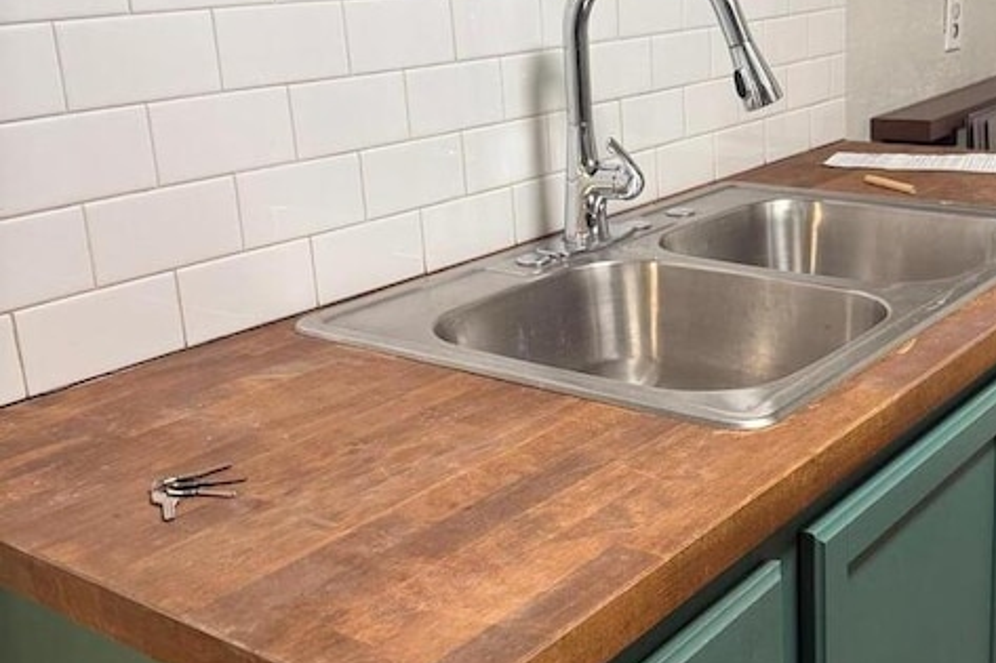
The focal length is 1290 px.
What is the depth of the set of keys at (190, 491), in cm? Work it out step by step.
Endpoints: (151, 505), (235, 473)
Real span: about 6.6 cm
Apparent span = sqrt((235 - 151)^2 + (505 - 473)^2) = 90 px
Depth = focal length * real span / apparent span = 1290 * 6.6 / 90 = 94.6 cm
